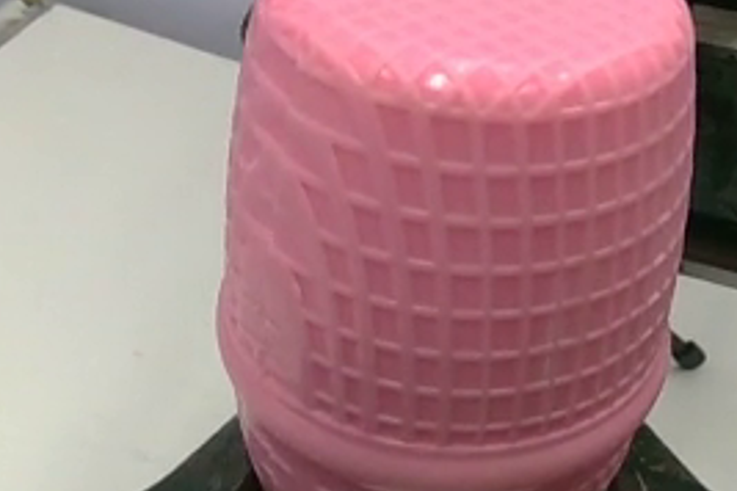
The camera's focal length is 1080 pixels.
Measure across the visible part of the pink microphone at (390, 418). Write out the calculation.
True size ≈ 3.8 cm
Endpoints: (239, 408), (633, 435)
Apparent size = √((633 - 239)² + (435 - 408)²) = 395 px
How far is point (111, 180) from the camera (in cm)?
69.9
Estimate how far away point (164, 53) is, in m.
0.802
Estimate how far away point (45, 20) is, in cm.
80.9
